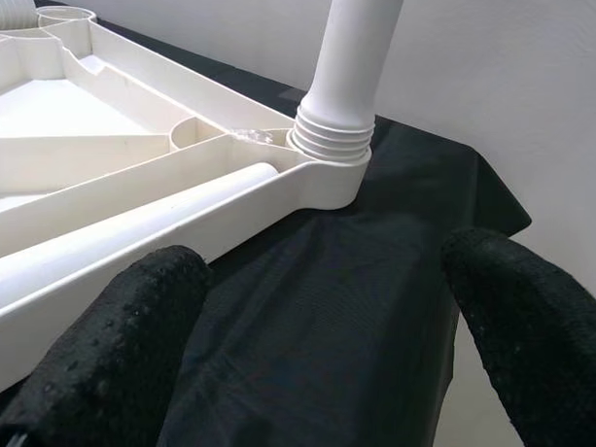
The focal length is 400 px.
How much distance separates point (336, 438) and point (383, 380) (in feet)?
0.132

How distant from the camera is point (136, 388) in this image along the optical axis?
2.54 inches

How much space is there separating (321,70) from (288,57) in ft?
0.927

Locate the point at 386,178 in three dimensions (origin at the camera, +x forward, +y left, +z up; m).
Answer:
(0.371, -0.083, 0.042)

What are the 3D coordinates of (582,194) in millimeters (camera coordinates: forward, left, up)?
(449, -327, 33)

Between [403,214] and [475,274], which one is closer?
[475,274]

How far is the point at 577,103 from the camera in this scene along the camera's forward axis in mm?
409

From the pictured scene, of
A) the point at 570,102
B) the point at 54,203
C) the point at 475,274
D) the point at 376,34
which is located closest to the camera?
the point at 475,274

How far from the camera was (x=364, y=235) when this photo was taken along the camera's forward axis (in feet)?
0.960

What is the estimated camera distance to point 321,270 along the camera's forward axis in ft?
0.840

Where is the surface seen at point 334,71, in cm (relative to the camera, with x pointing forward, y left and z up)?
(26.7, -2.5, 10.3)

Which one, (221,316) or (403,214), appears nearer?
(221,316)

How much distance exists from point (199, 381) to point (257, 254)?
0.308ft

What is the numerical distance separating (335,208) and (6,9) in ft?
1.161

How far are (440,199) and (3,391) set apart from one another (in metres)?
0.329

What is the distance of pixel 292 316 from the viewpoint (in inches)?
8.78

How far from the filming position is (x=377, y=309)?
0.775ft

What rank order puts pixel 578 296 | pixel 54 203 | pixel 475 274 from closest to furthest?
pixel 578 296, pixel 475 274, pixel 54 203

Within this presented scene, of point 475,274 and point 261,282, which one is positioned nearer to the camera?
point 475,274

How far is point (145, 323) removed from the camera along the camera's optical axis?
0.222 ft

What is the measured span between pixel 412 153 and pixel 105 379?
42.1 centimetres

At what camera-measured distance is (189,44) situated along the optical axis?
0.595 m

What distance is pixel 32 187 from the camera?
10.28 inches
